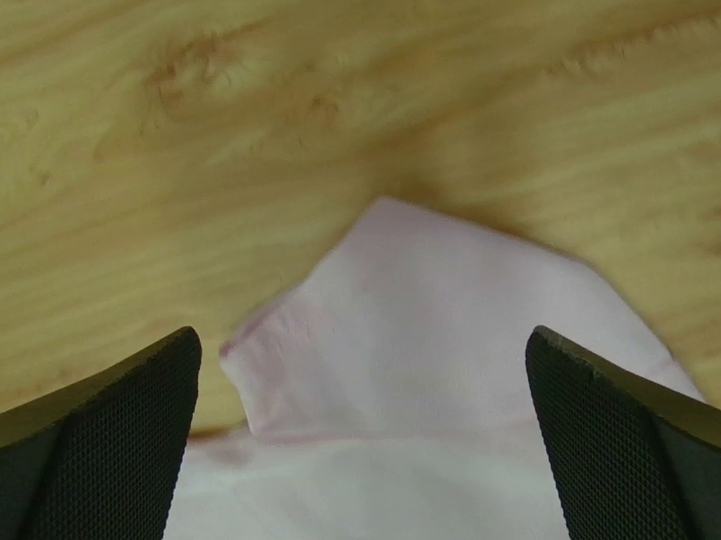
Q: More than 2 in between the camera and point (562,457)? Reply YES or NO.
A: YES
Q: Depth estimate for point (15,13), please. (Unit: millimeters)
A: The camera is 247 mm from point (15,13).
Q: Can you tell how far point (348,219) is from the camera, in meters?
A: 0.243 m.
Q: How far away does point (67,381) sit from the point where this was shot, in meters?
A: Approximately 0.284 m.
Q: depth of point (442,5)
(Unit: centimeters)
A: 21.8 cm or so.
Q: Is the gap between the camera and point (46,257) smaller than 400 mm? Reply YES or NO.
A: YES
